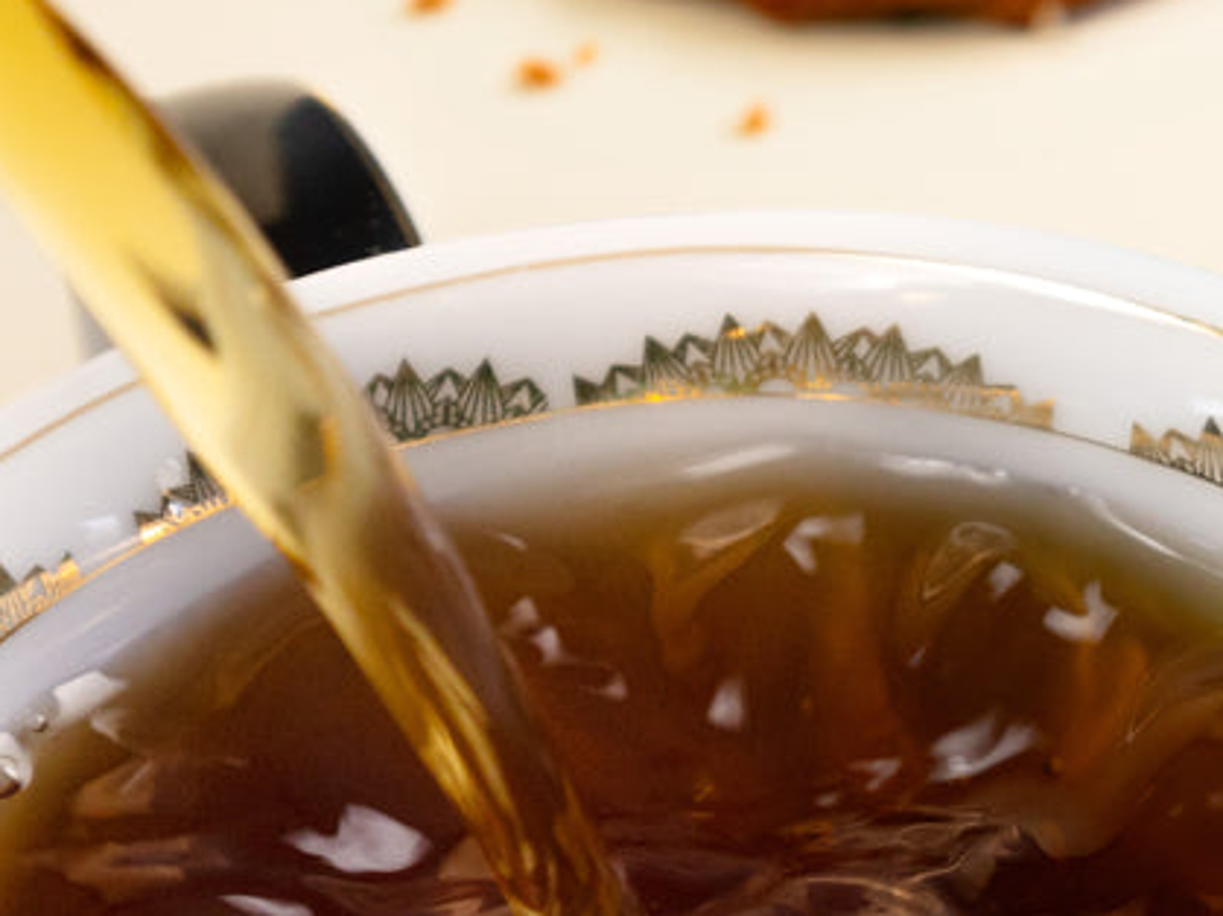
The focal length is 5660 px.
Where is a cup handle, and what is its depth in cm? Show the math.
Pixel: (287, 173)
Edges: (159, 115), (413, 214)
Apparent size = sqrt((413 - 159)^2 + (214 - 115)^2) = 273 px
Actual size: about 1.4 cm
Distance from the camera = focal length * actual size / apparent size = 5660 * 1.4 / 273 = 29.0 cm
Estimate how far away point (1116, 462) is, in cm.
27.1
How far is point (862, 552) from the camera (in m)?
0.278
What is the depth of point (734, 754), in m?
0.274
